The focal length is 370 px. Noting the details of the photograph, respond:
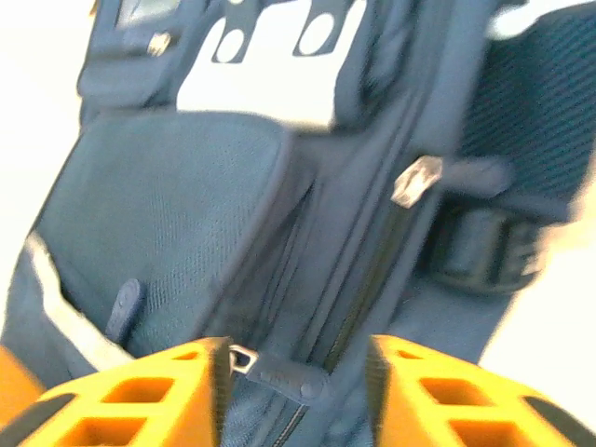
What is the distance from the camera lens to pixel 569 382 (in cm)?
16.6

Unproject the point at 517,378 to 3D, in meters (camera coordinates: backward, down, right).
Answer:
(-0.173, 0.075, 0.105)

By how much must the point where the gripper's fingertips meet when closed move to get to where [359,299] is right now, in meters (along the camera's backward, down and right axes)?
(-0.057, -0.002, 0.026)

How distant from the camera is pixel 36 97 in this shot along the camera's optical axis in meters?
0.489

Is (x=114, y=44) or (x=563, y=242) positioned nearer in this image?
(x=563, y=242)

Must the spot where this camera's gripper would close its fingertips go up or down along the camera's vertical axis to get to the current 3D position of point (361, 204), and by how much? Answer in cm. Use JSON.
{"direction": "up", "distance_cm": 4.1}

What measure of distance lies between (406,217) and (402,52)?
0.219 ft

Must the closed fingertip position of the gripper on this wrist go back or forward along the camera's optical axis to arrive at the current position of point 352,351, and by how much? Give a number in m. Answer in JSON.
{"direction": "forward", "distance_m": 0.060}

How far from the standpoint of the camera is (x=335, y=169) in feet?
0.503

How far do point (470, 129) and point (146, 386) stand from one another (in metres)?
0.144

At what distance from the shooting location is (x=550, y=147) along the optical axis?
13.7 centimetres

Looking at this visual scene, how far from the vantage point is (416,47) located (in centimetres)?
14.7

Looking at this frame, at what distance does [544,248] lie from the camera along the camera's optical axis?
0.563 ft

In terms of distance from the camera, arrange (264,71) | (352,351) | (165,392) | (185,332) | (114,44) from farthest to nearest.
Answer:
1. (114,44)
2. (264,71)
3. (352,351)
4. (185,332)
5. (165,392)

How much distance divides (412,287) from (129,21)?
26.8cm

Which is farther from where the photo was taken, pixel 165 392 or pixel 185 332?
pixel 185 332

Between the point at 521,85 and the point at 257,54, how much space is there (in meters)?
0.121

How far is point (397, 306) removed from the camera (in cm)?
15.8

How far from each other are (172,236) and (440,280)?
0.118 metres

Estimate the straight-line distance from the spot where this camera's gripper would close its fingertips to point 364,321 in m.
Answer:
0.066

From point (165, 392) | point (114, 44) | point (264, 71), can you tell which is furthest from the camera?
point (114, 44)

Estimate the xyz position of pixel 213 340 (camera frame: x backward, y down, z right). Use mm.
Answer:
(-87, 28, -20)

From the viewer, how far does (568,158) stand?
0.442 ft

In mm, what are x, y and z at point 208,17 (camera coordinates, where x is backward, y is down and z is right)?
(-213, -119, -51)

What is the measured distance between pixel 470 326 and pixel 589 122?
0.090m

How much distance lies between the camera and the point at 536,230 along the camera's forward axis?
143 millimetres

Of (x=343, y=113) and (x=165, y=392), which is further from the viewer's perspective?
(x=343, y=113)
